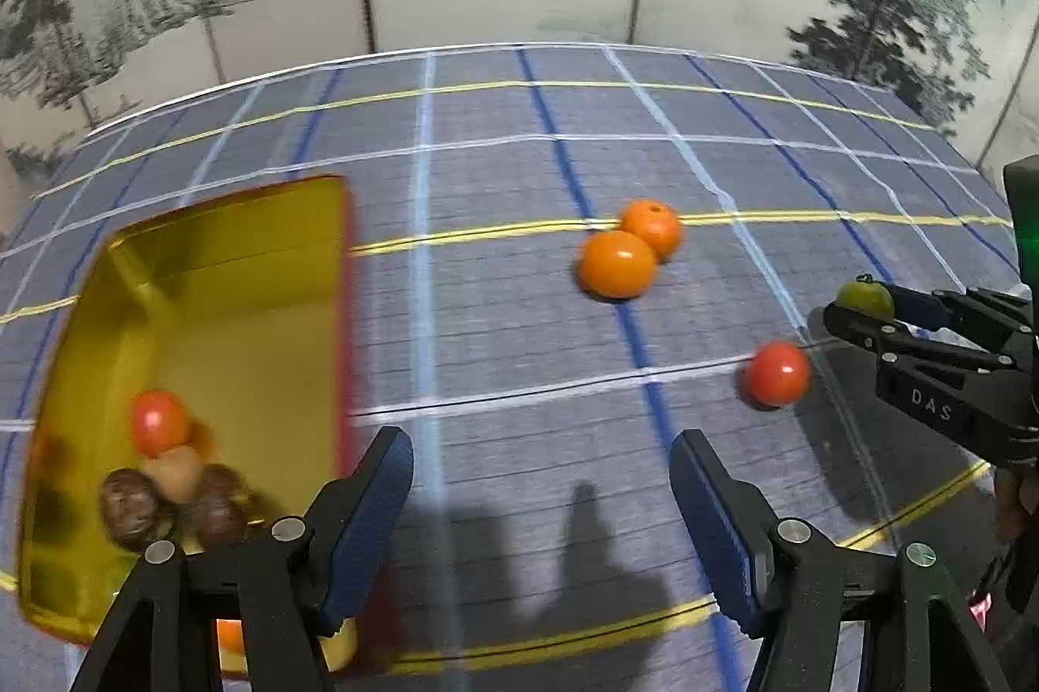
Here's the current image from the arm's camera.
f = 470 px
Query: Is the orange fruit @ (615, 267) small enough across to fit a 1.7 cm opening? True or false?
Result: false
Query: need distance the orange fruit @ (615, 267) to the red tomato @ (777, 374)
(in cm) Leave out the unit.
Result: 9.4
Query: Between the orange fruit @ (615, 267) and the red tomato @ (777, 374), which is at greater depth?
Result: orange fruit
